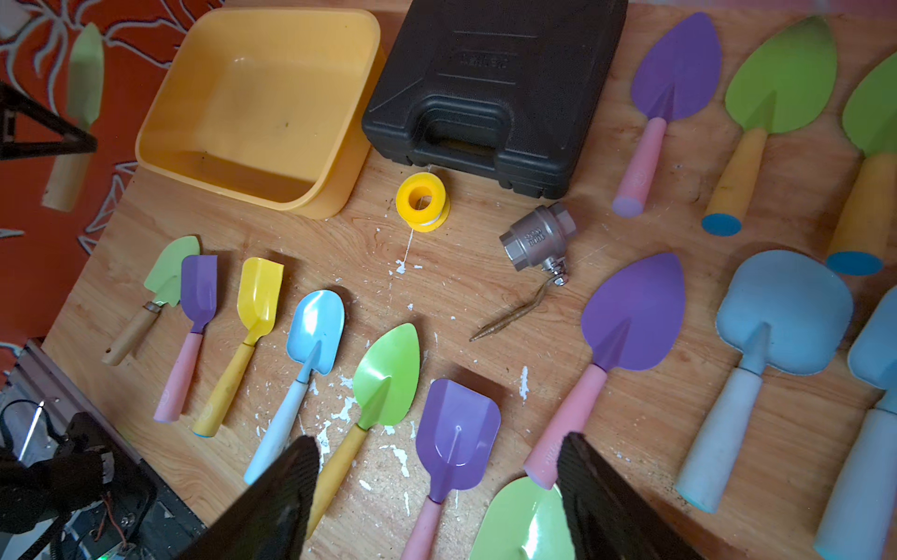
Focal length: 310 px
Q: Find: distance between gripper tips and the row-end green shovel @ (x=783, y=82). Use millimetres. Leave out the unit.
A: 427
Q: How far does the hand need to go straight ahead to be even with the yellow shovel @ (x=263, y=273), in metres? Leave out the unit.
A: 0.294
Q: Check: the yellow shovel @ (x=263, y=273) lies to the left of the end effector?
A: yes
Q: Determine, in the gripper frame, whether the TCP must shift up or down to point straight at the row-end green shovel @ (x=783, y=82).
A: up
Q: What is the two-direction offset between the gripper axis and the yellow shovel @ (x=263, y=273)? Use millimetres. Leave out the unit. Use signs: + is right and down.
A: [-226, 91]
